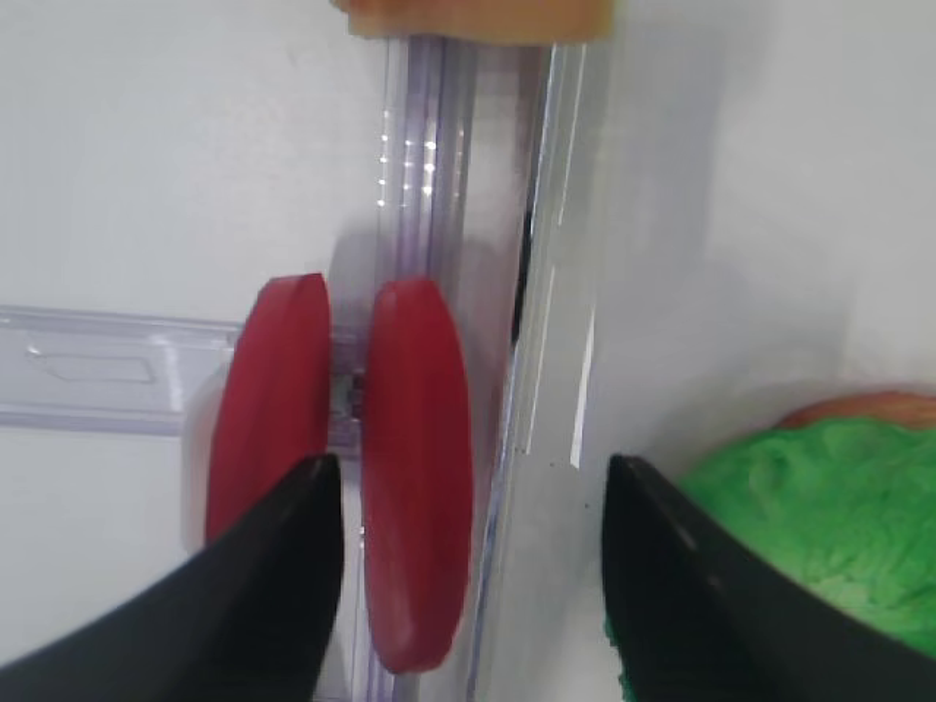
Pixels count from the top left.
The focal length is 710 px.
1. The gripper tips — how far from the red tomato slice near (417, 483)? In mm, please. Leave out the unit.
10
